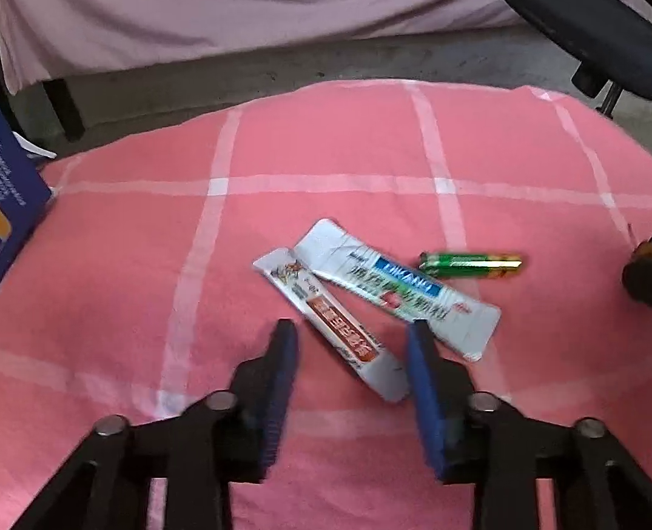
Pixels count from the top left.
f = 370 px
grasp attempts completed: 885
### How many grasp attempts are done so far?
885 grasp attempts have been completed so far.

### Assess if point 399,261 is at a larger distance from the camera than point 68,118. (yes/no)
No

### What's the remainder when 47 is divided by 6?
The remainder is 5, since 6 times 7 is 42.

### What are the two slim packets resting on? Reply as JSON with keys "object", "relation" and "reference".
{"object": "two slim packets", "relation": "on", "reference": "pink checked cloth"}

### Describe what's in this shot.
An open gripper with blue-lined fingers is over a pink checked cloth holding two slim packets and a green and gold battery, with a few other items partly in view at the edges.

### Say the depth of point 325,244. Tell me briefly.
It's 14.3 centimetres away.

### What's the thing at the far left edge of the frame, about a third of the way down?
Part of a dark blue box or package

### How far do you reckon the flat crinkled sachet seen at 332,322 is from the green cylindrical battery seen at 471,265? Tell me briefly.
Around 5.8 centimetres, point to point.

